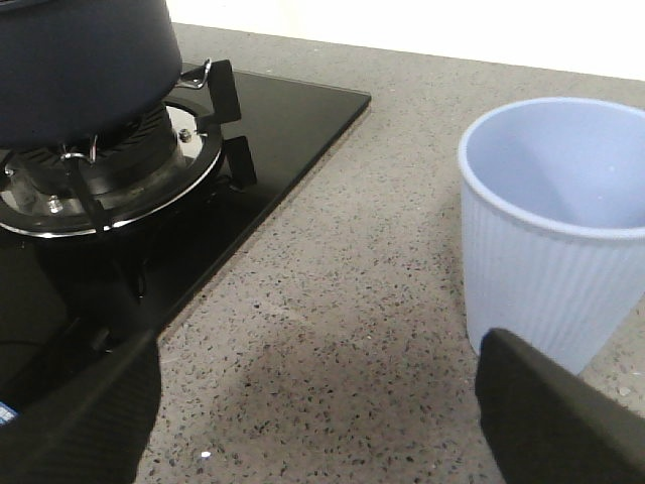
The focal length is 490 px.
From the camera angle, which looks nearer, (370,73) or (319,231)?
(319,231)

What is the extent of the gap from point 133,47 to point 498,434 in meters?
0.271

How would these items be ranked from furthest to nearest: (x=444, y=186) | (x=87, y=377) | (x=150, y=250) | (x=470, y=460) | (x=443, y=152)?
1. (x=443, y=152)
2. (x=444, y=186)
3. (x=150, y=250)
4. (x=470, y=460)
5. (x=87, y=377)

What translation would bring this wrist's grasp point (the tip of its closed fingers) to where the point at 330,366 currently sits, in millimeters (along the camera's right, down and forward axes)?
(1, 34, 125)

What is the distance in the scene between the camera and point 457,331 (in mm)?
250

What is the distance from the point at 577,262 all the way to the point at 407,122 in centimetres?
27.4

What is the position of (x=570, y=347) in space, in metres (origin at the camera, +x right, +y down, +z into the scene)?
(0.094, 0.044, 0.191)

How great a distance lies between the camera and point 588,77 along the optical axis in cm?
42.1

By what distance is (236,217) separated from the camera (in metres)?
0.323

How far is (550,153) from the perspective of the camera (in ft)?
0.683

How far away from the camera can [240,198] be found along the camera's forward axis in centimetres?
33.7

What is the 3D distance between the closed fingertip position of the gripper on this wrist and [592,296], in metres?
0.099

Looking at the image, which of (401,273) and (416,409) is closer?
(416,409)

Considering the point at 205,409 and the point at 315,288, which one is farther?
the point at 315,288

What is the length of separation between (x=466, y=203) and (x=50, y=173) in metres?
0.265

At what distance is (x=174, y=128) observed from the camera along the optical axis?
39.4 cm

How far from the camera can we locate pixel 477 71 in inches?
17.92

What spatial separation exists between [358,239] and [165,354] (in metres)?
0.129

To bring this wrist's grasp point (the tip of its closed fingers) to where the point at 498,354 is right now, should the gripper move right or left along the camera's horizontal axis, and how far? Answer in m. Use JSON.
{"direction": "right", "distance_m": 0.036}

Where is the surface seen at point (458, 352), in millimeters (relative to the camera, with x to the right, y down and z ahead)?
(64, 59, 242)

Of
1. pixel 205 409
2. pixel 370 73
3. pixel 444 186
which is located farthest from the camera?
pixel 370 73

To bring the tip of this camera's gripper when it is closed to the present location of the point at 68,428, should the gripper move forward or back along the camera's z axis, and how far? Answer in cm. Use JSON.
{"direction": "back", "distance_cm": 4.2}

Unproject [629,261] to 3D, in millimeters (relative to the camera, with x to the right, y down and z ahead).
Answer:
(92, 9, 150)

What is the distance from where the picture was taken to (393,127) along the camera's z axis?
0.402 m

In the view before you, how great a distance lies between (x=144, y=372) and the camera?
102 millimetres

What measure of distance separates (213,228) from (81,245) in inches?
3.28

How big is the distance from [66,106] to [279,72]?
0.265 m
